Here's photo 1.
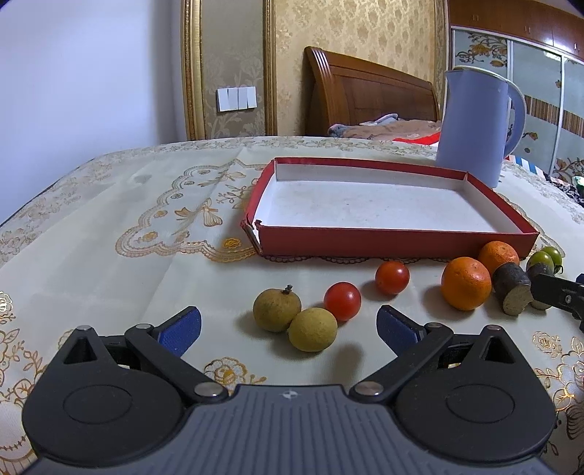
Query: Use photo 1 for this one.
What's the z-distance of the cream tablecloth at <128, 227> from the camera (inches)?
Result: 11.2 in
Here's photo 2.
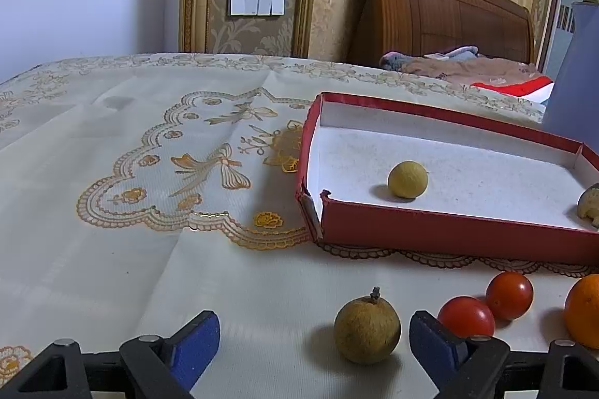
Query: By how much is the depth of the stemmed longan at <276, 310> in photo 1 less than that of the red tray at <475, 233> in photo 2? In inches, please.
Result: 1.9 in
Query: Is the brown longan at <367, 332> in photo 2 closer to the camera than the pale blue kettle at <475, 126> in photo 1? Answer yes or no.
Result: yes
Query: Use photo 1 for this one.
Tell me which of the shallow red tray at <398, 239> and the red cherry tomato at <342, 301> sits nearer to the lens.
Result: the red cherry tomato
